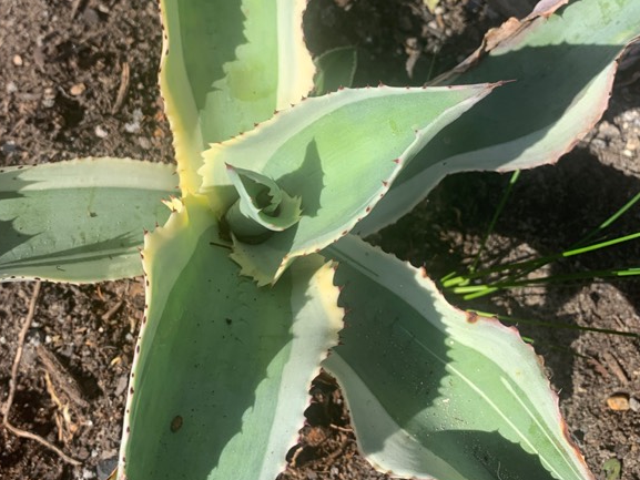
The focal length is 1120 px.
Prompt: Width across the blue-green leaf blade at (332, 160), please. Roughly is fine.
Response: 6 cm

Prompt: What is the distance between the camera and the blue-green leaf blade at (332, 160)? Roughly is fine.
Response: 53 cm

